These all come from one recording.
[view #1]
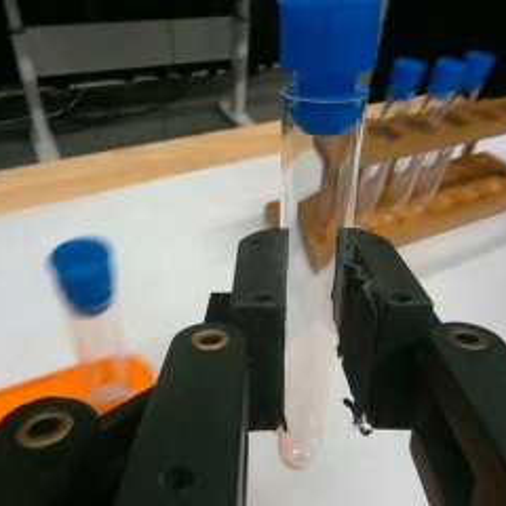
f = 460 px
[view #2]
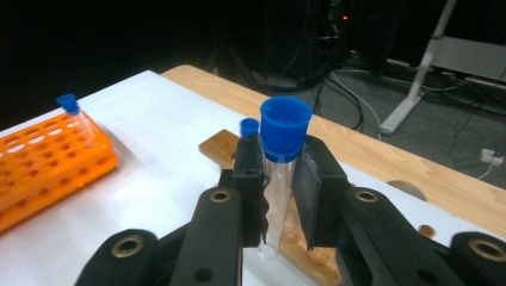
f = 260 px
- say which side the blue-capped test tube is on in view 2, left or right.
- left
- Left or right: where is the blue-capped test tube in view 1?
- right
